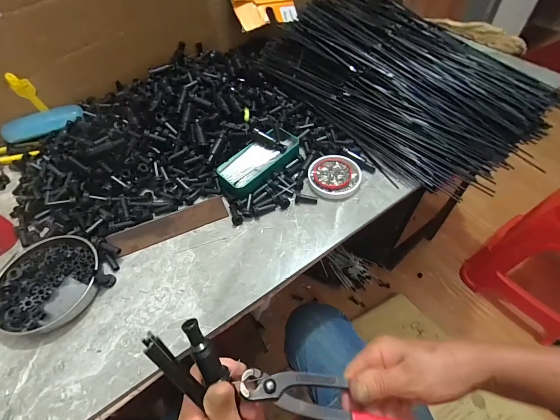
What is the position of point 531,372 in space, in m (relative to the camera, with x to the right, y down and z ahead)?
(0.220, 0.142, 0.251)

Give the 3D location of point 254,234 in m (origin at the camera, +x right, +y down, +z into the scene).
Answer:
(-0.041, 0.039, 0.465)

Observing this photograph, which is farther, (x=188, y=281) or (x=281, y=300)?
(x=281, y=300)

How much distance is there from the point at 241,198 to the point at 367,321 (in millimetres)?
961

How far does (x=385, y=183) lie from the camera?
0.512 meters

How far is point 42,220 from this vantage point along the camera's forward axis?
1.628 feet

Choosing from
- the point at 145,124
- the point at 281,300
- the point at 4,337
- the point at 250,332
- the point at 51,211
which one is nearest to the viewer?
the point at 4,337

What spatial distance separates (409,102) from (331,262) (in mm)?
831

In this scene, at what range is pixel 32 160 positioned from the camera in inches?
23.24

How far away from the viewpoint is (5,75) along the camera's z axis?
0.580m

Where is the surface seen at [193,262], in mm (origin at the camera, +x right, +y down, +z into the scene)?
(-131, 80, 444)

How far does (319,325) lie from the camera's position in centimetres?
55.0

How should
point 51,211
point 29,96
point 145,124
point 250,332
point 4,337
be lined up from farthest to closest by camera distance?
point 250,332
point 29,96
point 145,124
point 51,211
point 4,337

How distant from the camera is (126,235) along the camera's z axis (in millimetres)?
458

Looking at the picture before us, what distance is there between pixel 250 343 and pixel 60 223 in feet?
2.483

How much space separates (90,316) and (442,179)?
581mm

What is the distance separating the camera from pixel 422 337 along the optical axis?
113.2cm

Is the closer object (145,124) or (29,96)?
(145,124)

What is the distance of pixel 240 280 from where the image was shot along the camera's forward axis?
42.0 centimetres

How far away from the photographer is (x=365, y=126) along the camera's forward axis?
0.572 meters

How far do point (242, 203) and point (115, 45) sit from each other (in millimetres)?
493

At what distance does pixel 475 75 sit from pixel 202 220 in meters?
0.571

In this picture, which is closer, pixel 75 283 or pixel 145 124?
pixel 75 283
